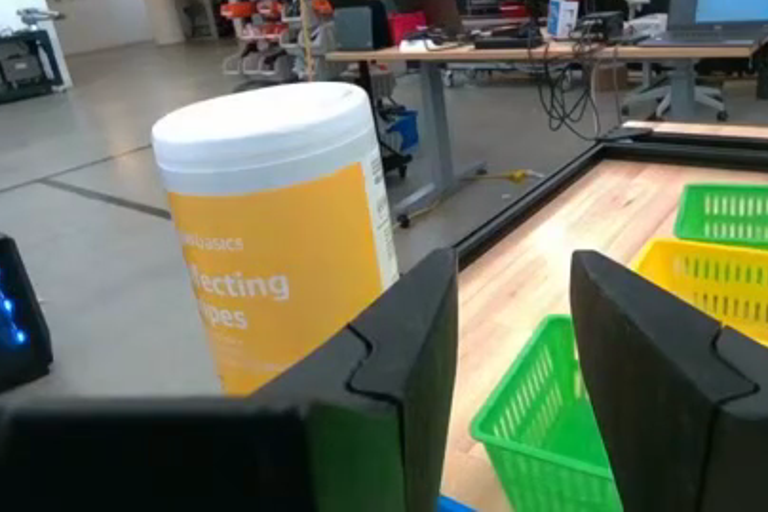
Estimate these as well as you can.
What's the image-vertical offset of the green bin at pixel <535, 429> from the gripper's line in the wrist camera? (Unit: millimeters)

196 down

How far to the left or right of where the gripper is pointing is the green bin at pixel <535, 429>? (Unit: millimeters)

30 right

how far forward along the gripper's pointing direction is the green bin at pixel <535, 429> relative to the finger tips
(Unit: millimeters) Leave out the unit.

179

